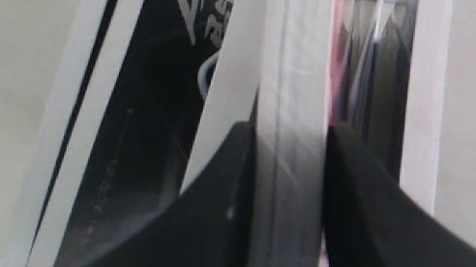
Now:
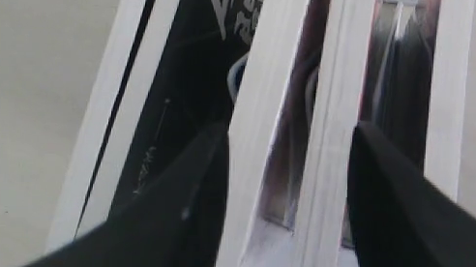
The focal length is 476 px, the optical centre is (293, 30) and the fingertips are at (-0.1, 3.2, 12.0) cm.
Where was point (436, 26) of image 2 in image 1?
[413, 31]
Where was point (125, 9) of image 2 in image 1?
[83, 14]
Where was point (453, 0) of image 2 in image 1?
[430, 5]
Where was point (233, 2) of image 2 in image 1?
[203, 5]
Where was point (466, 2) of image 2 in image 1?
[444, 7]
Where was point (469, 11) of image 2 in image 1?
[447, 16]
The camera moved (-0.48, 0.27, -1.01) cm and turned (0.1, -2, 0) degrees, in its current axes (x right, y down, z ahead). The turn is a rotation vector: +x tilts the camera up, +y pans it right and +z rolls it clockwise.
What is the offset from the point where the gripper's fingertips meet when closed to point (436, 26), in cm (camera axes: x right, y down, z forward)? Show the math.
Match in image 1: (413, 31)
Lens distortion: small
With the camera's turn undone = (413, 31) rotated by (-0.1, 2, 0) degrees = (431, 32)
Disparity in y = 32 - 26 = 6 px, too small to triangulate
Estimated depth ~ 17.6 cm
Right of the camera = (x - centre x) * depth / focal length = (436 - 293) * 17.6 / 476 = 5.3 cm
Down from the camera = (y - centre y) * depth / focal length = (26 - 30) * 17.6 / 476 = -0.1 cm
From the fingertips = (right, down, depth) - fingertips = (5.3, -0.1, 17.6) - (-0.1, 3.2, 12.0) = (5.4, -3.3, 5.6) cm
Between the fingers? no
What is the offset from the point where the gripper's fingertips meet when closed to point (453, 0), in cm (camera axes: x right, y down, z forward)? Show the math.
Match in image 1: (430, 5)
Lens distortion: small
With the camera's turn undone = (430, 5) rotated by (-0.1, 2, 0) degrees = (448, 6)
Disparity in y = 6 - 0 = 6 px, too small to triangulate
Estimated depth ~ 17.5 cm
Right of the camera = (x - centre x) * depth / focal length = (453 - 293) * 17.5 / 476 = 5.9 cm
Down from the camera = (y - centre y) * depth / focal length = (0 - 30) * 17.5 / 476 = -1.1 cm
From the fingertips = (right, down, depth) - fingertips = (5.9, -1.1, 17.5) - (-0.1, 3.2, 12.0) = (6.0, -4.3, 5.5) cm
Between the fingers? no
